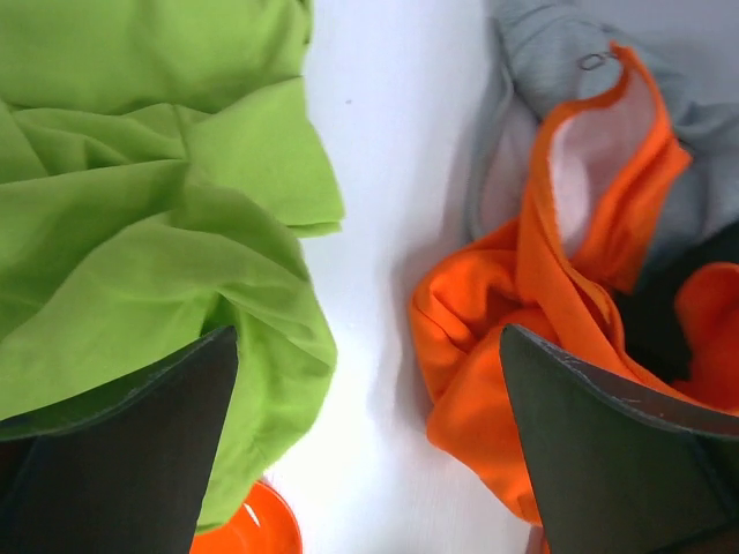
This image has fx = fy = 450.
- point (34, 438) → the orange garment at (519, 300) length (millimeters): 379
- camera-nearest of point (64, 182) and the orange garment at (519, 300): point (64, 182)
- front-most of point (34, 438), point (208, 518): point (34, 438)
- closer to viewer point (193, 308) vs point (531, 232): point (193, 308)
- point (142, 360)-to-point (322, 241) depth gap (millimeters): 160
